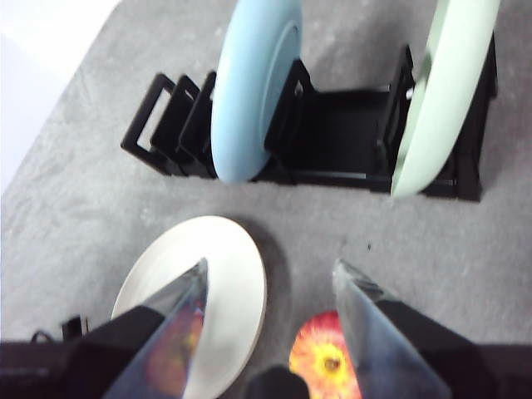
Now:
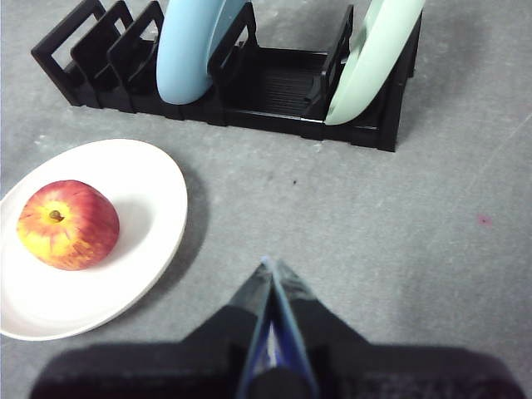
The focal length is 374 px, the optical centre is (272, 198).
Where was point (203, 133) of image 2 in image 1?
[275, 195]
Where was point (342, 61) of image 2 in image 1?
[408, 94]
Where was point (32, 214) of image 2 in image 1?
hidden
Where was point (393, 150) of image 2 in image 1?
[478, 199]
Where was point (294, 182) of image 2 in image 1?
[369, 247]
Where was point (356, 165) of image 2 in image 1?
[435, 223]
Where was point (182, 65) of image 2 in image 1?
[238, 162]
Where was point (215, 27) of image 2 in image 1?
[262, 118]
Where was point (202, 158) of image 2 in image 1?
[277, 224]
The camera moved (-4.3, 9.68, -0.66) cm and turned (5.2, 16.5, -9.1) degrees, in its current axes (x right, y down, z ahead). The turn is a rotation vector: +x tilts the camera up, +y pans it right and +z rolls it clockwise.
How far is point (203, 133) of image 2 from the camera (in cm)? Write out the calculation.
In image 1: (275, 195)
Lens distortion: small
With the camera's turn undone = (275, 195) rotated by (-5.2, -16.5, 9.1) degrees = (162, 221)
Disparity in y = 221 − 133 = 88 px
Pixels from centre = 221 − 198 = 23 px
Depth = (focal length × move down − pixels from centre × move ahead) / disparity = (374 × 9.68 − 23 × (-0.66)) / 88 = (3620.32 − (-15.18)) / 88 = 3635.5 / 88 = 41.3 cm
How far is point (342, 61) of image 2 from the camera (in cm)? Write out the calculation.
In image 1: (408, 94)
Lens distortion: small
With the camera's turn undone = (408, 94) rotated by (-5.2, -16.5, 9.1) degrees = (304, 148)
Disparity in y = 148 − 61 = 87 px
Pixels from centre = 148 − 198 = -50 px
Depth = (focal length × move down − pixels from centre × move ahead) / disparity = (374 × 9.68 − (-50) × (-0.66)) / 87 = (3620.32 − 33) / 87 = 3587.32 / 87 = 41.2 cm
